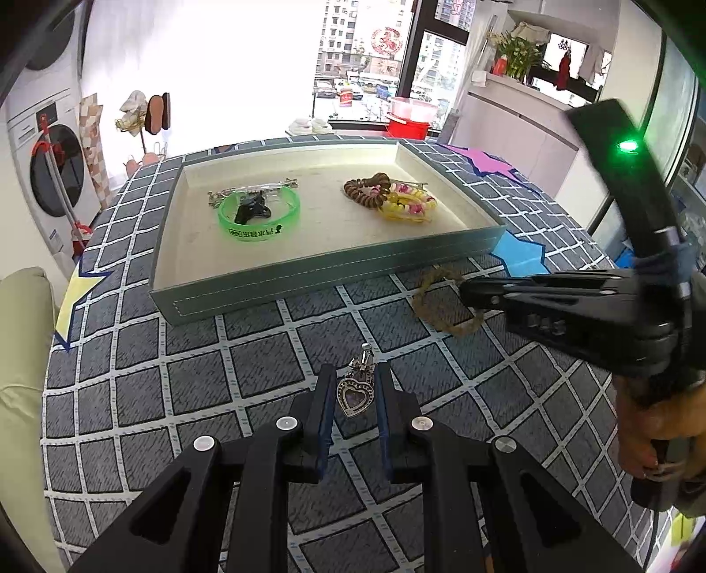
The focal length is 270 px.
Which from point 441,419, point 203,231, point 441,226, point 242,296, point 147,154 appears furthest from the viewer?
point 147,154

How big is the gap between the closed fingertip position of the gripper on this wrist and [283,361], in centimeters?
4.5

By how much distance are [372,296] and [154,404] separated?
0.159m

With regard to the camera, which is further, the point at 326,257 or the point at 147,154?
the point at 147,154

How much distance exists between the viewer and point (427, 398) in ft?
0.480

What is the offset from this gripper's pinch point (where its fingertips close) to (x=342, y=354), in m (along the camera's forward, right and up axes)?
(0.027, -0.008, 0.004)

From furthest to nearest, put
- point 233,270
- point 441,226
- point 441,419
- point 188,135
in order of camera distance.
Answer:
1. point 188,135
2. point 441,226
3. point 233,270
4. point 441,419

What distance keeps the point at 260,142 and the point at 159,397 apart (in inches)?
15.18

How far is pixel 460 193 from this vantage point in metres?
0.267

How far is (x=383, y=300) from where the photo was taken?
0.188 metres

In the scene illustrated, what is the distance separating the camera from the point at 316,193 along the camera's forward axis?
264 millimetres

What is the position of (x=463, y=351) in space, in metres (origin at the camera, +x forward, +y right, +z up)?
(0.170, 0.072, -0.033)

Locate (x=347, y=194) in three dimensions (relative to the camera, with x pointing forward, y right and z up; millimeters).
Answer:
(269, -9, 112)

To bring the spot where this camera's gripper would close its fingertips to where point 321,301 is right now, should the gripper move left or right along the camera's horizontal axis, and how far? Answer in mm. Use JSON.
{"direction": "left", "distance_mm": 22}

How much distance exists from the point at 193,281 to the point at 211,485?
4.53 inches

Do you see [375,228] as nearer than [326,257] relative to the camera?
No

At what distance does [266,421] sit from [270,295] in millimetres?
79

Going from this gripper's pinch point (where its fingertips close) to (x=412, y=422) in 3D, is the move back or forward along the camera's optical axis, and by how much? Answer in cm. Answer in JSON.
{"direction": "back", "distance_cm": 5.4}

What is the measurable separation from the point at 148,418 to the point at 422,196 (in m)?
0.315

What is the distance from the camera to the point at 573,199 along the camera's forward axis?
1016 mm

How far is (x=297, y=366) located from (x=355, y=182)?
0.668ft

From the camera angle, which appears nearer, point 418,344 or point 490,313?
point 418,344

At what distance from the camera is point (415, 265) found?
209 mm

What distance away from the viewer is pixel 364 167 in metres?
0.324

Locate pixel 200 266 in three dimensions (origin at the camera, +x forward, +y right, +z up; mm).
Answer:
(182, -118, 27)

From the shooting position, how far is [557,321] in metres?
0.077

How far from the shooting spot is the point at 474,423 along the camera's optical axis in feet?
0.451
